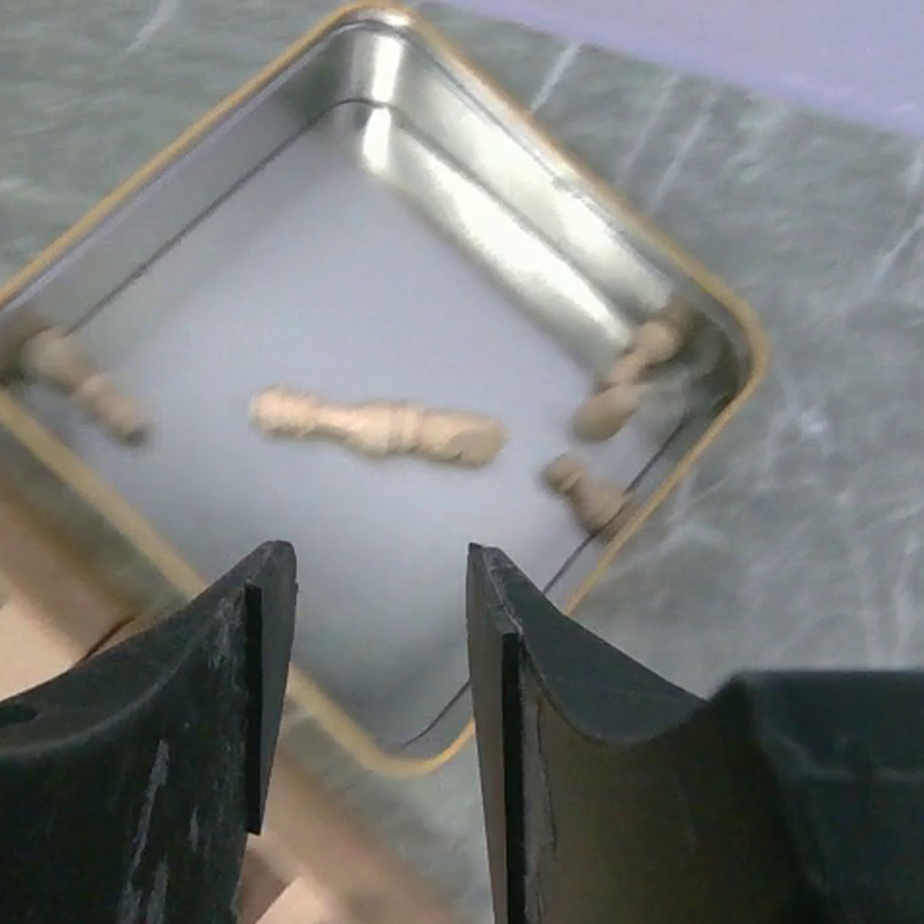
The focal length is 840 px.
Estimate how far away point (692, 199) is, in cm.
34.2
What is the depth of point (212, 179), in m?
0.290
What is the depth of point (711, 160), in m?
0.347
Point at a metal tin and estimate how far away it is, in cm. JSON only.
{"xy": [364, 249], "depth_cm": 31.4}
